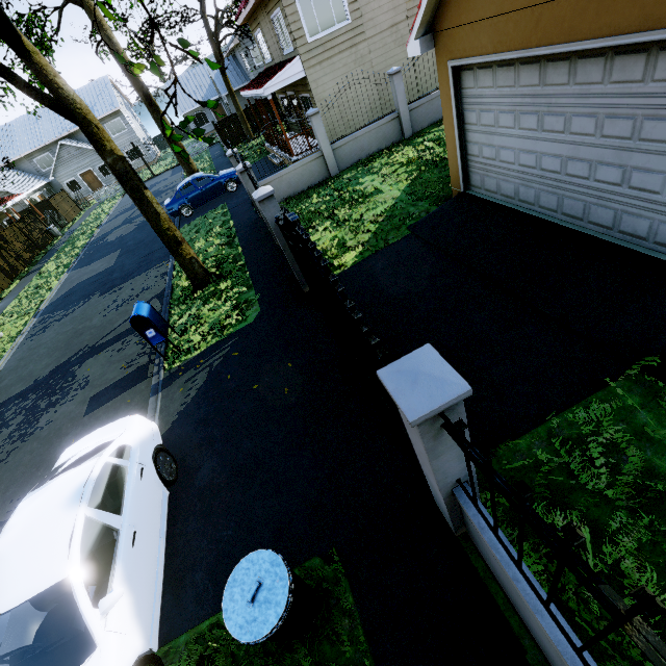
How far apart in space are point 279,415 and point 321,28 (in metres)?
15.9

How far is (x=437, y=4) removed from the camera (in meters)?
5.86

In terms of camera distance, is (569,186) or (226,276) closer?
(569,186)

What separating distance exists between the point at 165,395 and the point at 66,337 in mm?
7458

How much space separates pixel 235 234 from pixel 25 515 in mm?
10700

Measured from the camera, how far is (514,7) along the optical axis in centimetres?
469

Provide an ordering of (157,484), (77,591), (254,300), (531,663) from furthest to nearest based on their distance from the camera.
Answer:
(254,300) → (157,484) → (77,591) → (531,663)

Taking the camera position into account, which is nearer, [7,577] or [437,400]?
[437,400]

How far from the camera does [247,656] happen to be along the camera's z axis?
3.53 m

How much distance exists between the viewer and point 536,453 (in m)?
3.83

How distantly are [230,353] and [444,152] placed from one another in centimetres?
944

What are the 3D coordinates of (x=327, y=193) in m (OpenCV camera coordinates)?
(-0.21, -5.19, 12.35)

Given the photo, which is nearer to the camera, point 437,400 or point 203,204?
point 437,400

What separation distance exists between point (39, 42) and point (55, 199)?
14.9m

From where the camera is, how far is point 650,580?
2842 millimetres

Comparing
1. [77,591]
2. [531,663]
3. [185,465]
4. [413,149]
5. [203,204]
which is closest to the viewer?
[531,663]

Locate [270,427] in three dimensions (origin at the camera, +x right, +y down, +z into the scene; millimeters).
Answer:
(-1055, 1578, 5578)

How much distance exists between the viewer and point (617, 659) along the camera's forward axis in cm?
248

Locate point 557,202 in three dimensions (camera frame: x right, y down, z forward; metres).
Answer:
(3.88, -2.26, 5.76)

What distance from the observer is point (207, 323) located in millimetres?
8805

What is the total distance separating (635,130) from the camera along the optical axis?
165 inches

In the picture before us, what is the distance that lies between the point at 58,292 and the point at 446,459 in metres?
20.3

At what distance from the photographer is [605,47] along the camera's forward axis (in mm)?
4047
